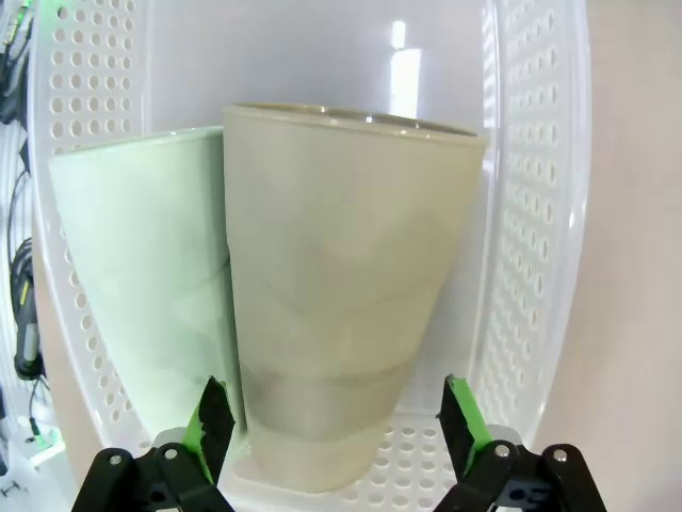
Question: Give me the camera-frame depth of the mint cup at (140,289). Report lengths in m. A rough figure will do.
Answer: 0.12 m

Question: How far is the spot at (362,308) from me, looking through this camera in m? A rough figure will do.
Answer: 0.11 m

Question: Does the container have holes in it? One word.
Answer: Yes

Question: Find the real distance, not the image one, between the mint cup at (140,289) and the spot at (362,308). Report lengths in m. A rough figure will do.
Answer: 0.08 m

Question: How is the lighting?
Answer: The lighting is bright, with a shiny reflection on the plastic.

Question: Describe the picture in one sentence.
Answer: A gripper with black and green fingers is positioned over a white perforated plastic basket holding a tan cup and a pale green cup.

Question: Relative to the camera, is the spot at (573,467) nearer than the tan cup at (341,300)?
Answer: yep

